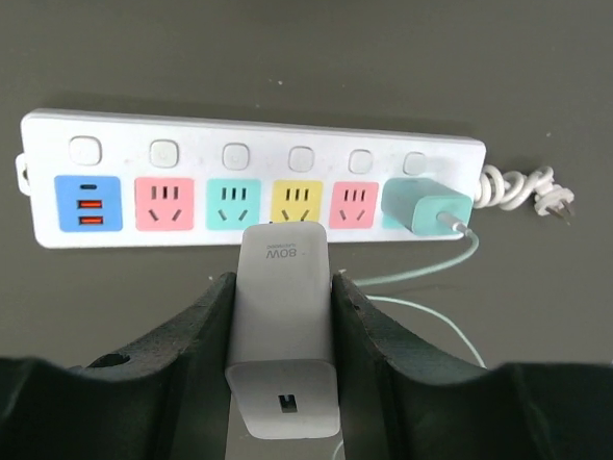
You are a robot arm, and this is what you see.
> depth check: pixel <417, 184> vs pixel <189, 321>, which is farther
pixel <417, 184>
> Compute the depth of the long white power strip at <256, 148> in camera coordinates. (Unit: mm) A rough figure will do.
249 mm
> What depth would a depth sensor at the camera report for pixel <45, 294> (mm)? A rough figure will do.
271 mm
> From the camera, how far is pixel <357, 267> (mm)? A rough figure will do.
342 mm
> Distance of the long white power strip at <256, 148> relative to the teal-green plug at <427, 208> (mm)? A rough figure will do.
111 mm
